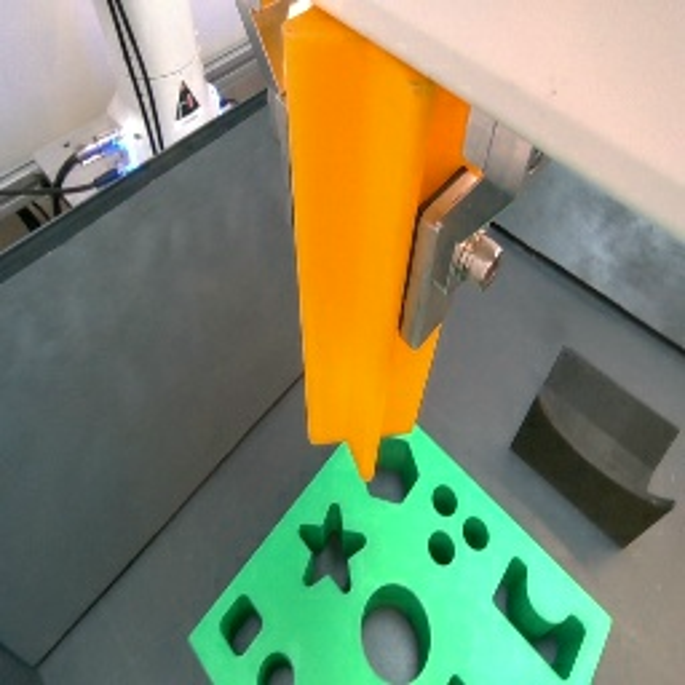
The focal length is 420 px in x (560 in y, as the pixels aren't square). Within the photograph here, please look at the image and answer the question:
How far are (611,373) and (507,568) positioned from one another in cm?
25.3

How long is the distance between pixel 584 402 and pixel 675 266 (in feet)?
0.610

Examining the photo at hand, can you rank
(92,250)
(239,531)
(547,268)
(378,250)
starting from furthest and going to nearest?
(547,268) → (239,531) → (92,250) → (378,250)

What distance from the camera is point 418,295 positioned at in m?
0.129

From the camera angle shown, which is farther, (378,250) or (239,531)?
(239,531)

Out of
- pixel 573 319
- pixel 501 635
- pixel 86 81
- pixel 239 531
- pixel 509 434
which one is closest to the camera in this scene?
pixel 501 635

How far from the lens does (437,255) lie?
0.119m

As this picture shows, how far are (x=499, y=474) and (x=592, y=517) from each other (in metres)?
0.089

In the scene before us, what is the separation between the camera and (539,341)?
1.670ft

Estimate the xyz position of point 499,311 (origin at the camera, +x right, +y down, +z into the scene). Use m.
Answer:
(0.209, -0.032, 0.532)

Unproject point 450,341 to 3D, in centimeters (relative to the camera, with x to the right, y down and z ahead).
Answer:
(14.1, -0.4, 50.9)

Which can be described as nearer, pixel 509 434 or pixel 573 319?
pixel 509 434

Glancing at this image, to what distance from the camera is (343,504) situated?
1.184 feet

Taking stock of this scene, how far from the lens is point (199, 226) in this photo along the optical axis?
1.358 feet

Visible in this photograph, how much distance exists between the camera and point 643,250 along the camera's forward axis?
0.511m

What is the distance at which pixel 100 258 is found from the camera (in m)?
0.367

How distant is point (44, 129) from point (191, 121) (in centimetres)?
33.3

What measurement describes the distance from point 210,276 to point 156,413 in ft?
0.366

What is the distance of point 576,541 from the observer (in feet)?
1.295

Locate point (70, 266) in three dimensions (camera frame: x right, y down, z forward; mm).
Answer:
(-225, -51, 354)

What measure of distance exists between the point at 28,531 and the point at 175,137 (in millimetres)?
387

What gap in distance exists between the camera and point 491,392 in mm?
475

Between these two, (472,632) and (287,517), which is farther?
(287,517)
